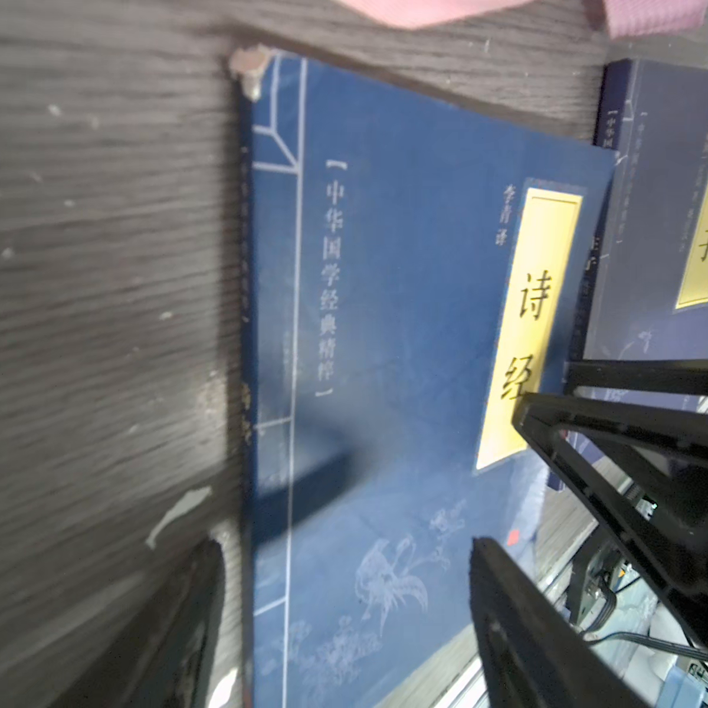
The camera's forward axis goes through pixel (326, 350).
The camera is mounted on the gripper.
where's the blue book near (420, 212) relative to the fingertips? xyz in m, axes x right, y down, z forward (0.020, -0.080, 0.004)
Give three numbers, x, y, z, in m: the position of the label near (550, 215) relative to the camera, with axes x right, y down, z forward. (0.071, -0.039, 0.134)
